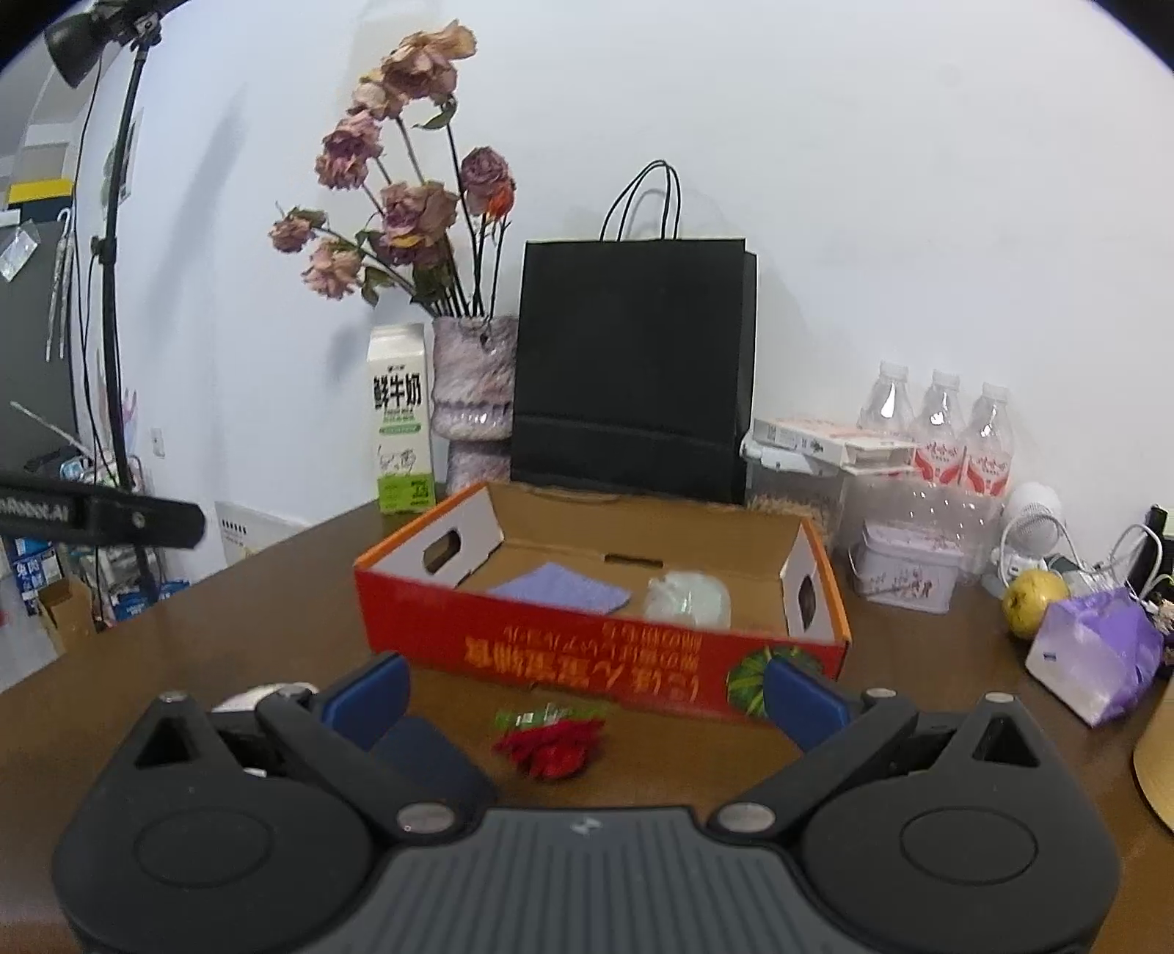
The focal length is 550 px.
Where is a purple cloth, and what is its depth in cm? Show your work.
Position in the image: (560, 586)
Opposite edges: (514, 578), (629, 598)
Apparent size = √((629 − 514)² + (598 − 578)²) = 117 px
True size ≈ 10.6 cm
Distance = focal length × true size ÷ apparent size = 550 × 10.6 ÷ 117 = 49.8 cm
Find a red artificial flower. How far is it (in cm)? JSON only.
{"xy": [550, 740], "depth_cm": 26.4}
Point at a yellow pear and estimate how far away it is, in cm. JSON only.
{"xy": [1034, 592], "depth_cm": 36.9}
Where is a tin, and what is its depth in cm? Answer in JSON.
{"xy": [910, 572], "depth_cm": 45.4}
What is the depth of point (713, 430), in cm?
51.8
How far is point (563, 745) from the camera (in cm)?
26.8
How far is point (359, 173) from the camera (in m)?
0.521
